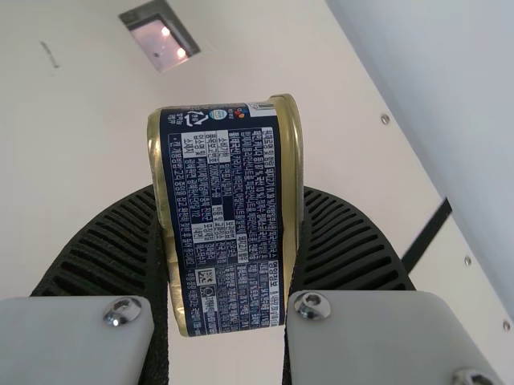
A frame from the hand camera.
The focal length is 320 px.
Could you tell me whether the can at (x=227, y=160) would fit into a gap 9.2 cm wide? yes
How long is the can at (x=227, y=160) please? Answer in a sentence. It's about 7.7 cm long.
